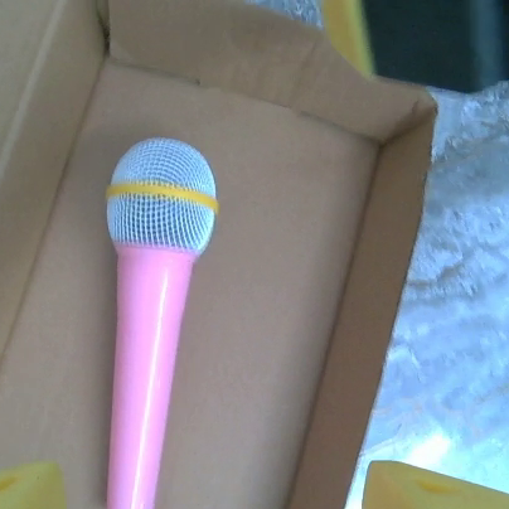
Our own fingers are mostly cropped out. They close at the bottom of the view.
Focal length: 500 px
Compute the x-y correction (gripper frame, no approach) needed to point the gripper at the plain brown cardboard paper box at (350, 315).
right: 7.1 centimetres and down: 4.3 centimetres

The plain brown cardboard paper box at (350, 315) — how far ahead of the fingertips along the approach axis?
about 15.8 centimetres

